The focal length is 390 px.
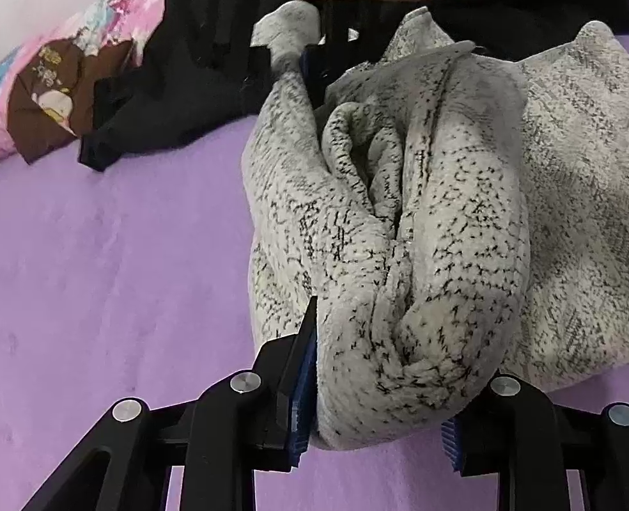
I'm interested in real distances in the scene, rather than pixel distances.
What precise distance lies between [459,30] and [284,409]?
0.432 metres

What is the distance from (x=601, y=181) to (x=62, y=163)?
34.36 inches

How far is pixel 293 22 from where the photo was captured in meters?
0.164

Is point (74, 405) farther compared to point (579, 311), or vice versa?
point (74, 405)

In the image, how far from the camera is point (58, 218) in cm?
58.2

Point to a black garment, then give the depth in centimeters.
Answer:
[175, 85], 56.8 centimeters

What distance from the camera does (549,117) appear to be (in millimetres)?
259

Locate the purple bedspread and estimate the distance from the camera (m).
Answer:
(111,265), 0.466 m

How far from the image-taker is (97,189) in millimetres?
575

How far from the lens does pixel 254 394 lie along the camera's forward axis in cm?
8.1

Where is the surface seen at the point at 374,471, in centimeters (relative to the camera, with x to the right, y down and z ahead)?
(3.2, 13.3, 21.6)

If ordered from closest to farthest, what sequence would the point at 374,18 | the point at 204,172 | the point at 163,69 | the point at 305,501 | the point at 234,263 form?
the point at 374,18 < the point at 305,501 < the point at 234,263 < the point at 204,172 < the point at 163,69

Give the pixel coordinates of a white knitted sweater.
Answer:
(507,187)

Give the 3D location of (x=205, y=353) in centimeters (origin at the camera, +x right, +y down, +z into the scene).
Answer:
(-9.3, 8.2, 32.0)

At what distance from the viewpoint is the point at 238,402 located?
0.079 m

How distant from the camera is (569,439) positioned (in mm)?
62

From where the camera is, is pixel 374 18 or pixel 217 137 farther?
pixel 217 137

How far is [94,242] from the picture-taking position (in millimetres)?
509

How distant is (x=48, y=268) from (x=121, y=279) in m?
0.203

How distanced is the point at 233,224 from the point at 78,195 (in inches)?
15.73
